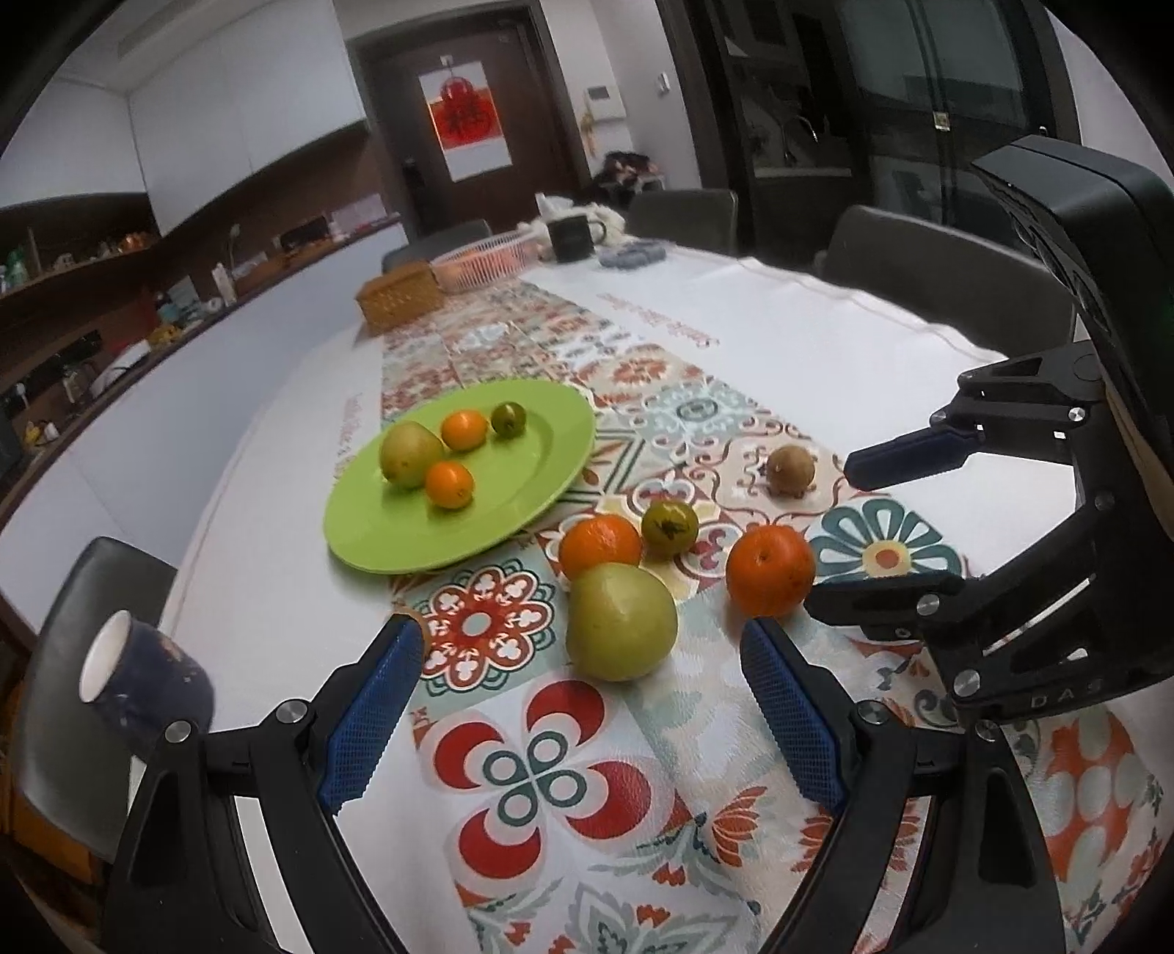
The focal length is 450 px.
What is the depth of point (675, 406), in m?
0.341
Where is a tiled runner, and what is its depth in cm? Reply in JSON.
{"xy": [637, 816], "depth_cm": 14.1}
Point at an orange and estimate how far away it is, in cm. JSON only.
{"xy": [772, 561], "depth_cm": 17.6}
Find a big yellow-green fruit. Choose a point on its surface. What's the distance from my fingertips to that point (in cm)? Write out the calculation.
Where the fingertips would meet: pixel (581, 616), depth ~ 13.1 cm
Big yellow-green fruit: pixel (621, 621), depth ~ 16.4 cm
Forward = object depth - fingertip depth = 16.4 - 13.1 = 3.3 cm
Right of the fingertips ~ 1.5 cm
Down from the fingertips ~ 1.1 cm
Distance = sqrt(forward**2 + right**2 + down**2) = sqrt(3.3**2 + 1.5**2 + 1.1**2) = 3.8 cm
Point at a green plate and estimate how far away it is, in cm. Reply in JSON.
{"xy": [376, 528], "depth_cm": 30.1}
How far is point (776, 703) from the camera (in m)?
0.088
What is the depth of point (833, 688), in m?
0.078
